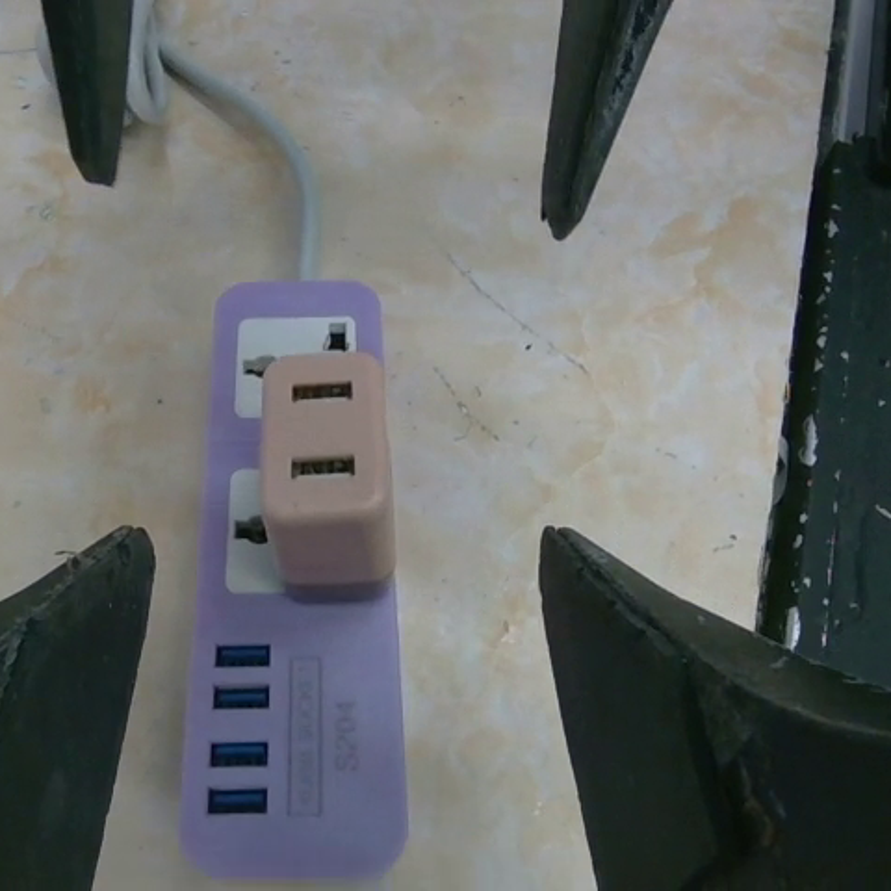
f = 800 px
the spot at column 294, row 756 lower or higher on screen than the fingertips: lower
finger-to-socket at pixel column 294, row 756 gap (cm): 6
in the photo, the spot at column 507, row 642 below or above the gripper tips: below
